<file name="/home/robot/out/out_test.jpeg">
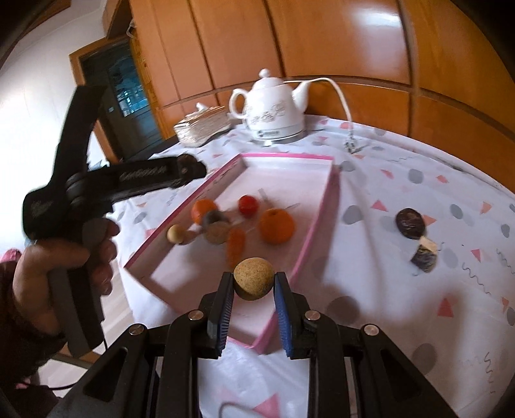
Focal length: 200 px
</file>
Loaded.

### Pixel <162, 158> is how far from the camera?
Relative to the camera, pixel <162, 158> sits at a depth of 0.125 m.

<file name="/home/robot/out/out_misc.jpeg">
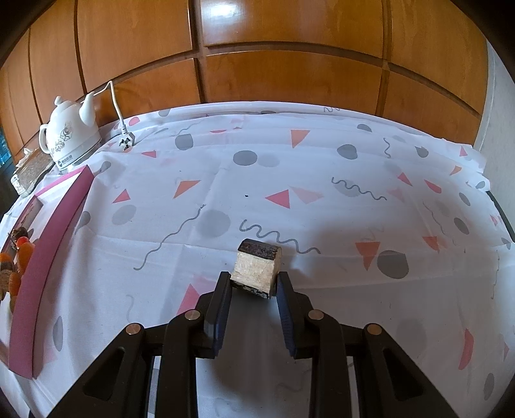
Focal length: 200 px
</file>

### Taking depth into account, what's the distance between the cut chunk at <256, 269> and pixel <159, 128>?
The distance from the cut chunk at <256, 269> to pixel <159, 128> is 0.400 m.

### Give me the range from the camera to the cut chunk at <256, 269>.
Seen from the camera, the cut chunk at <256, 269> lies at a depth of 0.113 m.

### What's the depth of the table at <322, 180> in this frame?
In camera coordinates, the table at <322, 180> has a depth of 0.210 m.

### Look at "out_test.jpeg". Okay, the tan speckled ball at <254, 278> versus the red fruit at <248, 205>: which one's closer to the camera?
Between the tan speckled ball at <254, 278> and the red fruit at <248, 205>, the lens is nearest to the tan speckled ball.

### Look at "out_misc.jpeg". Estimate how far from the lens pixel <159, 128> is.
The depth at pixel <159, 128> is 0.361 m.

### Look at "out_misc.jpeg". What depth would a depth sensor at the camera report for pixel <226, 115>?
In camera coordinates, pixel <226, 115> has a depth of 0.339 m.

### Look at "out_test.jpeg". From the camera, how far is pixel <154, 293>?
Pixel <154, 293> sits 0.203 m from the camera.

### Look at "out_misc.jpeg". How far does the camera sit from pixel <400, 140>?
Pixel <400, 140> lies at roughly 0.284 m from the camera.

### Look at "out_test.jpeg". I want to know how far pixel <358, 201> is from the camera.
The camera is separated from pixel <358, 201> by 0.241 m.

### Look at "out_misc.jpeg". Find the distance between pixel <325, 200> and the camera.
Pixel <325, 200> has a depth from the camera of 0.186 m.

